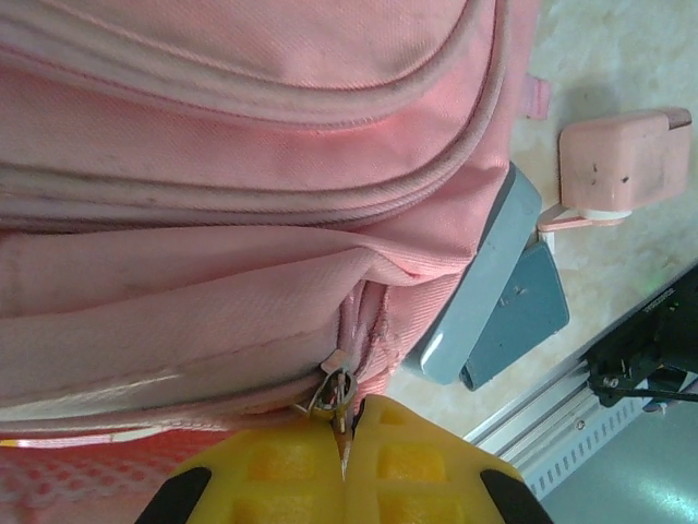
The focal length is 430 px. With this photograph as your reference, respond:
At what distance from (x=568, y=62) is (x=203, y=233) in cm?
34.1

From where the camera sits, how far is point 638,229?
15.38 inches

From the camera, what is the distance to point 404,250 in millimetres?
87

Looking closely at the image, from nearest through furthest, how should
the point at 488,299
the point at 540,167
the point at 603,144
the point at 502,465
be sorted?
the point at 502,465 < the point at 488,299 < the point at 603,144 < the point at 540,167

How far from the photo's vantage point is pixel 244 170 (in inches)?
3.24

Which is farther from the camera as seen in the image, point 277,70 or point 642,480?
point 642,480

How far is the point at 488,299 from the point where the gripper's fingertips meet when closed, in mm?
181

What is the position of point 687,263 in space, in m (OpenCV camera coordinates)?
(0.354, -0.002, 0.434)

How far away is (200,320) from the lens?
2.83 inches

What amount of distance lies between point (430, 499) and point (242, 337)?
1.49 inches

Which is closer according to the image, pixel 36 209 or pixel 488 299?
pixel 36 209

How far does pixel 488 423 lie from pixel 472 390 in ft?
0.188

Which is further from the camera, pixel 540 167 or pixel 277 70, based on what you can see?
pixel 540 167

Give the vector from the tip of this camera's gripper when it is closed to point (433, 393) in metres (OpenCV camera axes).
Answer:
(0.070, 0.065, 0.238)

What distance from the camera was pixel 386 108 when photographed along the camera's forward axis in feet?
0.290

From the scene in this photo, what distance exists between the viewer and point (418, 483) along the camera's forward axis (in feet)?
0.198

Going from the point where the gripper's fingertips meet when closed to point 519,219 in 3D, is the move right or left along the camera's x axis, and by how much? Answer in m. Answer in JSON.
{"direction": "right", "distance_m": 0.108}

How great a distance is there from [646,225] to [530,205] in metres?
0.209

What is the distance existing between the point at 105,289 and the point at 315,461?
0.046m

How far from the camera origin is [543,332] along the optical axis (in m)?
0.342

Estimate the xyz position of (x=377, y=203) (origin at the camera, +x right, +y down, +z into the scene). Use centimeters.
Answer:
(0.8, -1.3, 9.0)

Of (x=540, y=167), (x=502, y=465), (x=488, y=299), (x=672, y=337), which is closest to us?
(x=502, y=465)

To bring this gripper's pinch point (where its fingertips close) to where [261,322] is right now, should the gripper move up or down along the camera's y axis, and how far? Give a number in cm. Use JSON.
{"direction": "up", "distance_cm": 2.5}

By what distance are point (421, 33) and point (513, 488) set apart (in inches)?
3.40

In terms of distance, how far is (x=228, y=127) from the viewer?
3.19 inches

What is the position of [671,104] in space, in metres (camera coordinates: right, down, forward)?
(0.290, -0.142, 0.373)

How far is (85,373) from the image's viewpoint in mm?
70
